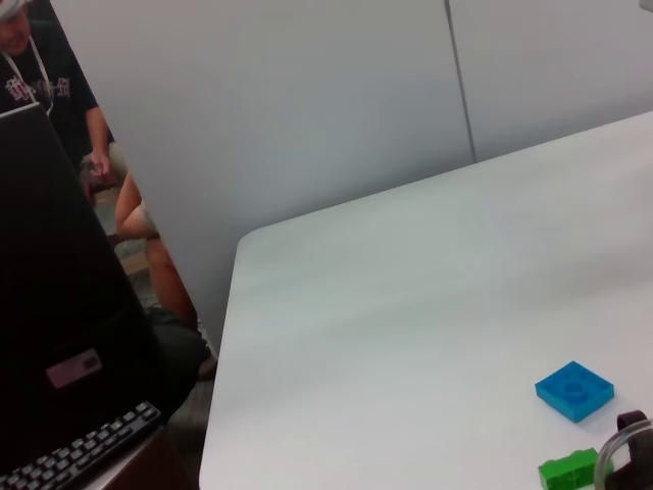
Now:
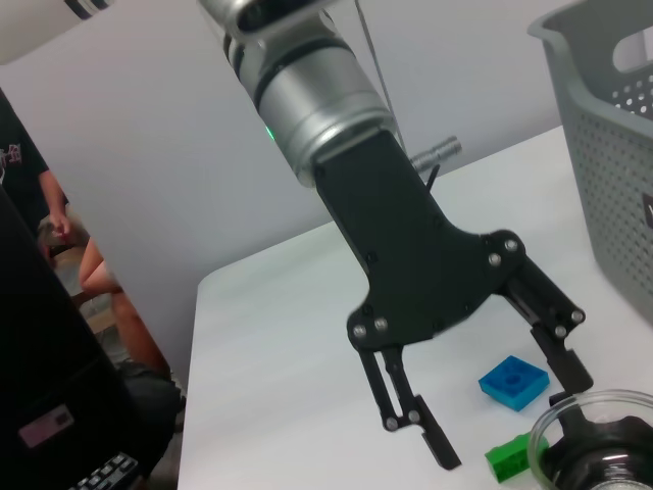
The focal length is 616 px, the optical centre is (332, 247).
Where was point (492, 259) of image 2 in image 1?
moved
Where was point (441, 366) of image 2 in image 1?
[492, 362]
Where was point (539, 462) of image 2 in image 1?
[605, 485]
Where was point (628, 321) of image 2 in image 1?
out of view
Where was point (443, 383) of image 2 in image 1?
[494, 380]
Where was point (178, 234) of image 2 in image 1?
[222, 187]
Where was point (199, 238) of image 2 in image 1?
[243, 194]
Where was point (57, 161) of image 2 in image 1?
[107, 98]
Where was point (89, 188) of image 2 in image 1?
[137, 130]
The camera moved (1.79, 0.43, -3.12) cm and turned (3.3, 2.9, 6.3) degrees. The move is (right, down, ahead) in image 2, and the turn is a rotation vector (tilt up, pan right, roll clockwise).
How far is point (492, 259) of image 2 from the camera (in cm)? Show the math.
Same point in image 1: it moved, so can't triangulate
Depth by eye ≈ 28.5 cm
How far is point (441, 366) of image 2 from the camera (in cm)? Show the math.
Same point in image 1: (492, 362)
Lens distortion: small
With the camera's turn undone = (492, 362) rotated by (-3.3, -2.9, -6.3) degrees = (474, 381)
Parallax in x = 474 − 441 = 33 px
Pixels from centre = 474 − 332 = 142 px
Depth = (focal length × move right − pixels from centre × move ahead) ÷ parallax = (616 × 1.79 − 142 × (-3.12)) ÷ 33 = (1102.64 − (-443.04)) ÷ 33 = 1545.68 ÷ 33 = 46.8 cm
